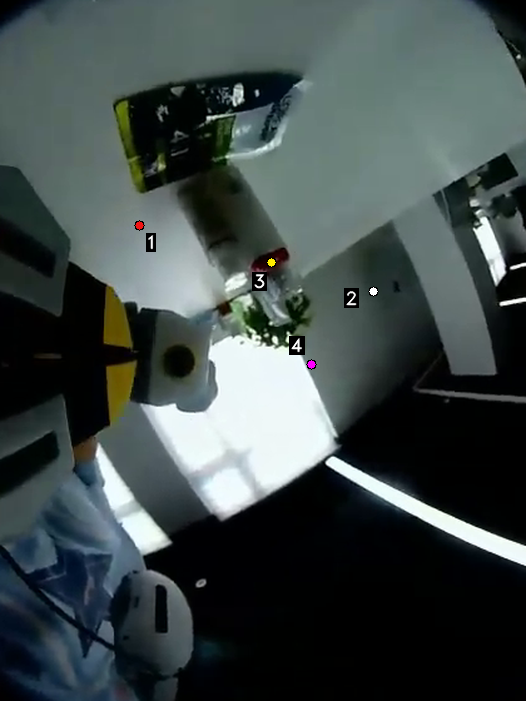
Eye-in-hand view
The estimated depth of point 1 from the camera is 26.9 cm.
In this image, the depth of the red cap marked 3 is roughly 24.7 cm.
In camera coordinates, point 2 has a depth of 312.4 cm.
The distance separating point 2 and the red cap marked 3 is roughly 327.2 cm.
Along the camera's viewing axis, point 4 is 293.6 cm out.
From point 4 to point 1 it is 277.1 cm.
